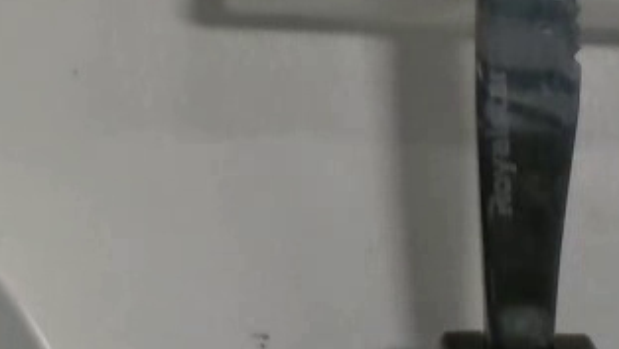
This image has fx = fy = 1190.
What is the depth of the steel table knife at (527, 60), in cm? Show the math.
Physical size ≈ 1.5 cm
Edge pixels: (476, 60), (576, 60)
Apparent size = 576 - 476 = 100 px
Distance = focal length * physical size / apparent size = 1190 * 1.5 / 100 = 17.9 cm
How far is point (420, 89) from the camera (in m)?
0.213
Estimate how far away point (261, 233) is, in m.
0.207
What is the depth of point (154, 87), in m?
0.207
